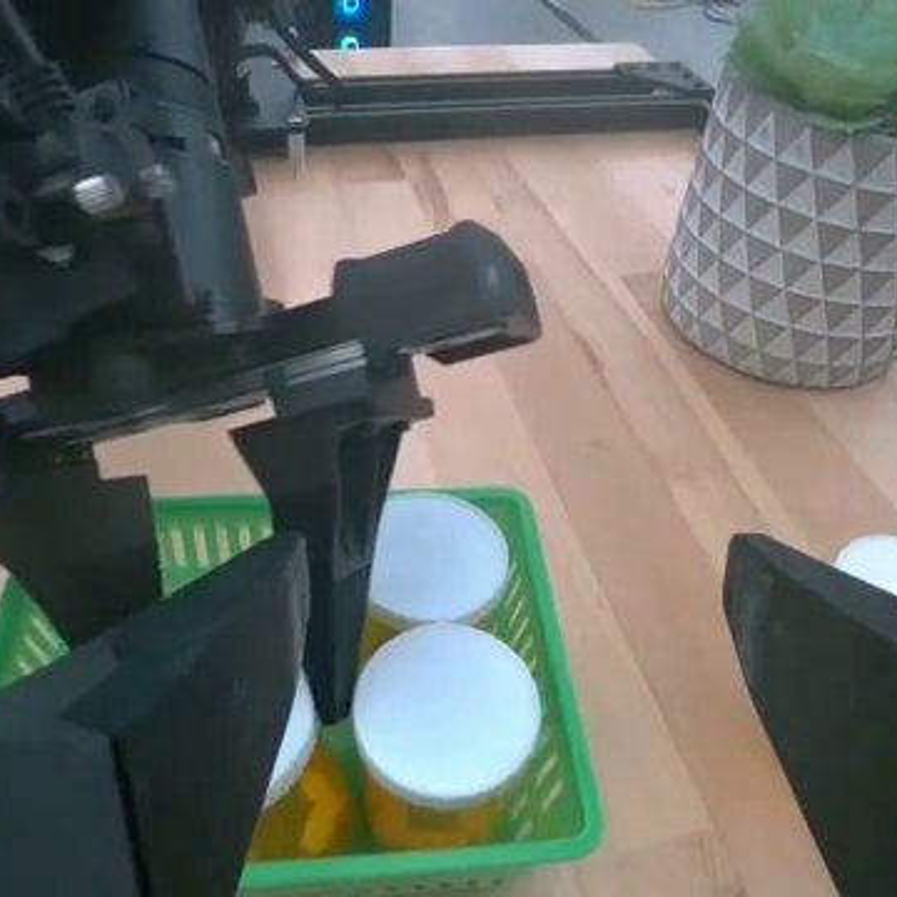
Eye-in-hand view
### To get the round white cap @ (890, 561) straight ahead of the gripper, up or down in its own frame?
down

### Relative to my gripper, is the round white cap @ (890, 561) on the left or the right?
right

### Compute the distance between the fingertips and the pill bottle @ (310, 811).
11.2 centimeters

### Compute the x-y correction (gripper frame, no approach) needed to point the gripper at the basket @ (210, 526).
left 8.5 centimeters; down 5.8 centimeters

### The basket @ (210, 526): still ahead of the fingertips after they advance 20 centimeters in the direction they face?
no

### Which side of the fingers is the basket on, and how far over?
left 8.5 centimeters

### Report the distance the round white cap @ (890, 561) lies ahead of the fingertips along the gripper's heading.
11.3 centimeters

